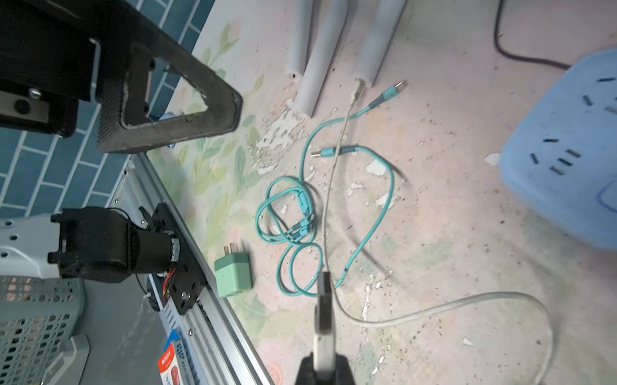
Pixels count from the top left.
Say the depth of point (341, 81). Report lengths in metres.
0.332 m.
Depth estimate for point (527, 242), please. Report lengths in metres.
0.194 m.
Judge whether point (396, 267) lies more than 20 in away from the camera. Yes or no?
No.
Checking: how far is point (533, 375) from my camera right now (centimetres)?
17.5 cm.
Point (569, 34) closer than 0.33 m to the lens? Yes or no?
Yes.
